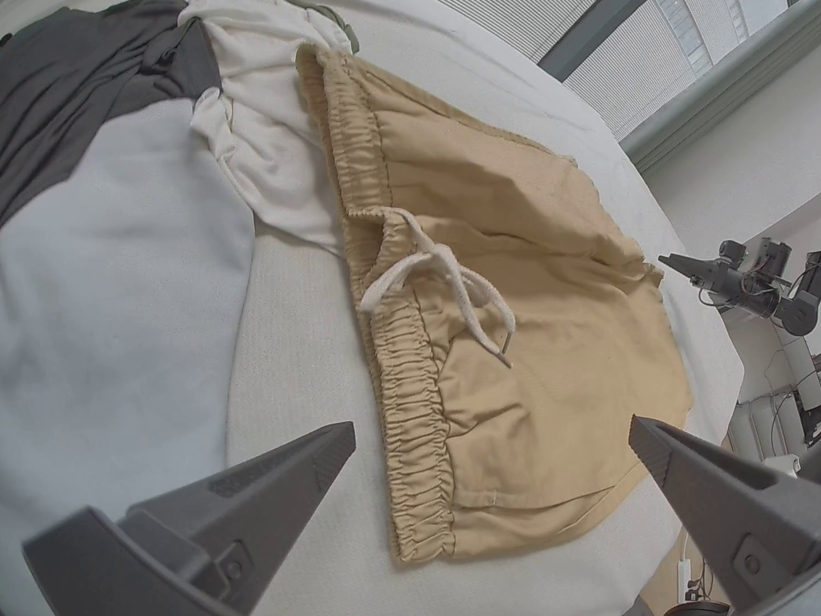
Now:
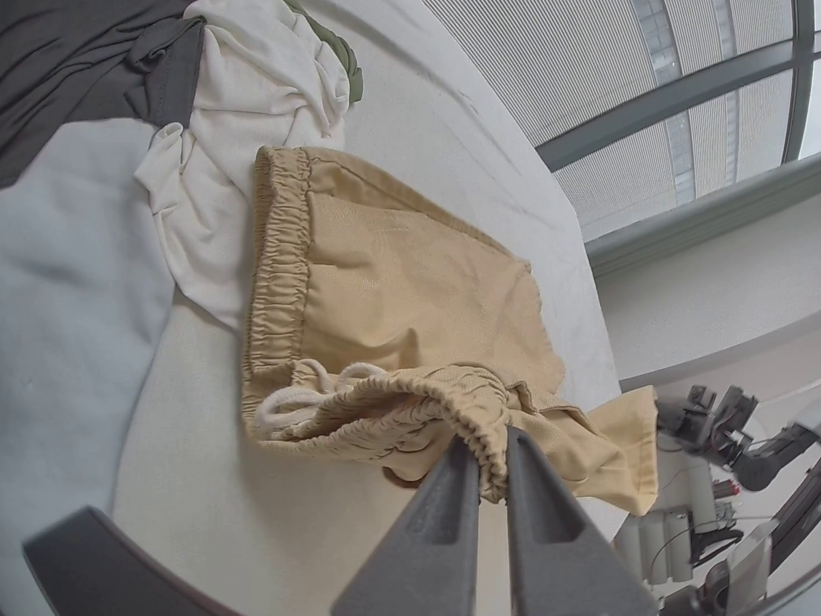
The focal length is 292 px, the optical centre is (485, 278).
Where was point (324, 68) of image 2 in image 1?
[319, 26]
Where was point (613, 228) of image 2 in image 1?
[640, 120]
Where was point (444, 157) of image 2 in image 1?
[455, 81]
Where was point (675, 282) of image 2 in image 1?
[721, 158]
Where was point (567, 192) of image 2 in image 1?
[583, 97]
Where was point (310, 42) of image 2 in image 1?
[296, 11]
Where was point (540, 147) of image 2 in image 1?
[540, 63]
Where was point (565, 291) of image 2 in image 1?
[615, 184]
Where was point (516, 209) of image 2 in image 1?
[540, 116]
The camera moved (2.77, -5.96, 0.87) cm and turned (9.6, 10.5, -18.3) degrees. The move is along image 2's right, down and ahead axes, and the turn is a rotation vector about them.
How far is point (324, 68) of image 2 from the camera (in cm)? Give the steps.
Match in image 1: (319, 26)
Lens distortion: too large to triangulate
Depth ~ 20.6 cm
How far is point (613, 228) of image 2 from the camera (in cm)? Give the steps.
Match in image 1: (640, 120)
Lens distortion: too large to triangulate
Depth ~ 182.5 cm
